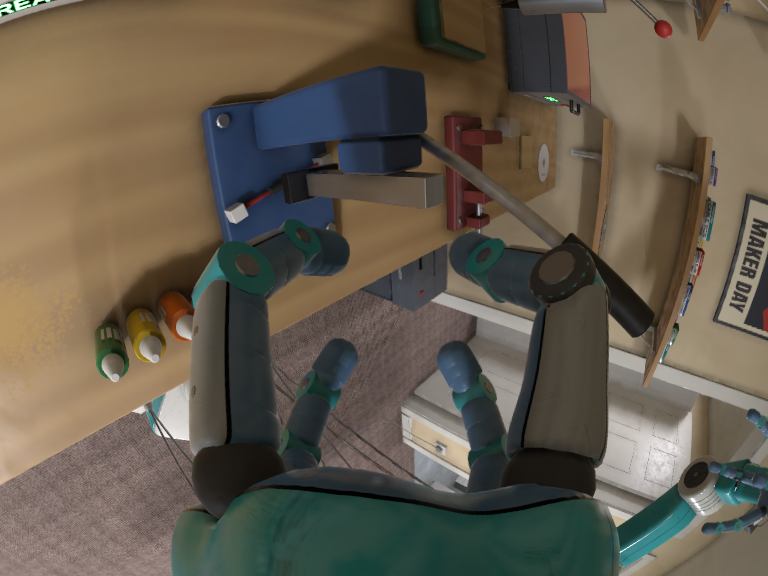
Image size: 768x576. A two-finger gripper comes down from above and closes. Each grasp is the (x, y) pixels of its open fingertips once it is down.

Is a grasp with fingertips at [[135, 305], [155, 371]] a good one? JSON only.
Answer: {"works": true}

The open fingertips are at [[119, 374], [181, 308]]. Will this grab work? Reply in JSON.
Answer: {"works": false, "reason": "blocked"}

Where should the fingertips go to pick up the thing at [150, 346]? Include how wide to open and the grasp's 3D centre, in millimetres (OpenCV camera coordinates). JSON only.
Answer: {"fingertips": [[133, 307], [160, 368]], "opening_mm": 55, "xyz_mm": [-178, 38, 205]}

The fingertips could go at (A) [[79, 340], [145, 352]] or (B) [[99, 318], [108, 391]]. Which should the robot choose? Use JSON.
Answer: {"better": "B", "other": "blocked"}

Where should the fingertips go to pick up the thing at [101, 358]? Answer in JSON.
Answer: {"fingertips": [[99, 322], [125, 386]]}

